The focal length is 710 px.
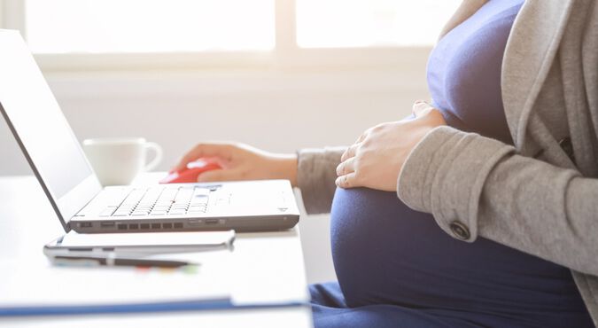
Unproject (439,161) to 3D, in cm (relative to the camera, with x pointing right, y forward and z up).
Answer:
(14, 71, 0)

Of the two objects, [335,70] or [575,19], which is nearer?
[575,19]

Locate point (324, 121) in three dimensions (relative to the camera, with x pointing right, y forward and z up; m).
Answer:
(0.06, 1.71, 0.10)

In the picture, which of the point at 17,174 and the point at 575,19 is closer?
the point at 575,19

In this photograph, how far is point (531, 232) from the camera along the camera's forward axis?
2.17 ft

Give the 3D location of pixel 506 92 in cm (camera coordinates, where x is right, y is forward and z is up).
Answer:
(21, 73, 7)

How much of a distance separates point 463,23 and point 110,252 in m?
0.57

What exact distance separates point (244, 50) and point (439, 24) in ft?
1.66

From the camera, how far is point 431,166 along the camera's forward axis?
2.36 ft

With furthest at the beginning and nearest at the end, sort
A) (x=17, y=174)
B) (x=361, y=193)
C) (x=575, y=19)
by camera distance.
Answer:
(x=17, y=174)
(x=361, y=193)
(x=575, y=19)

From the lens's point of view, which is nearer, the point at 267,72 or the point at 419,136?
the point at 419,136

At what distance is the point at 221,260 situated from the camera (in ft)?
2.11

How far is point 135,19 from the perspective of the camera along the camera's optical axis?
1.76 metres

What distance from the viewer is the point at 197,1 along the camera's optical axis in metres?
1.77

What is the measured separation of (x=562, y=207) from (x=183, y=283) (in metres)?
0.34

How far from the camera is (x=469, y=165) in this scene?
0.70m

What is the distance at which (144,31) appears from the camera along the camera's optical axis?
69.5 inches

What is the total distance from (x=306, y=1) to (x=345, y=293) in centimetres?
107

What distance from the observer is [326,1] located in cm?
179

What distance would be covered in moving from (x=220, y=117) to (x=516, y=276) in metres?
1.06

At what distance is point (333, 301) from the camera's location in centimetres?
96

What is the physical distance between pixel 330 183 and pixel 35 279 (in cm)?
63

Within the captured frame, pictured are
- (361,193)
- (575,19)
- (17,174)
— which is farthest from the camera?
(17,174)
